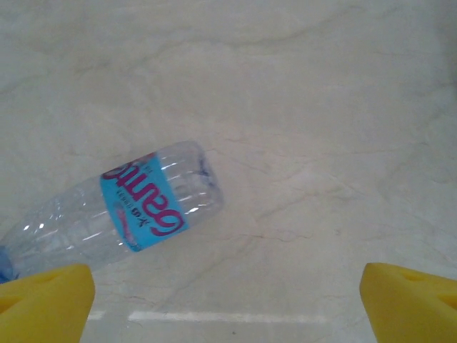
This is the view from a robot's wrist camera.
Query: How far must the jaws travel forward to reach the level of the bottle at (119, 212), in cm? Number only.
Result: 9.9
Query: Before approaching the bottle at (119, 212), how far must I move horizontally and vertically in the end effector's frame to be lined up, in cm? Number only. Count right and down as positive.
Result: [-7.5, 4.1]
